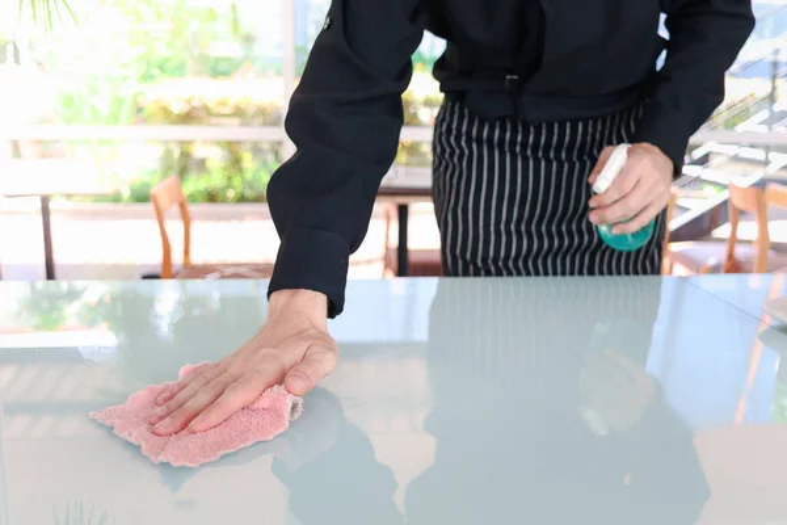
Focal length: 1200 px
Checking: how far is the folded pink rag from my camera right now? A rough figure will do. approx. 1.4 metres
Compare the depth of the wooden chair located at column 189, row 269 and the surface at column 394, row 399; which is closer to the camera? the surface at column 394, row 399
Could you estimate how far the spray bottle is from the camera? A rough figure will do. approx. 1.9 metres
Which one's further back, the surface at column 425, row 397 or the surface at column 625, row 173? the surface at column 625, row 173
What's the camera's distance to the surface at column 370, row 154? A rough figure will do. approx. 1.9 metres
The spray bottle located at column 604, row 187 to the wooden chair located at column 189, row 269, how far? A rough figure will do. approx. 2.8 metres
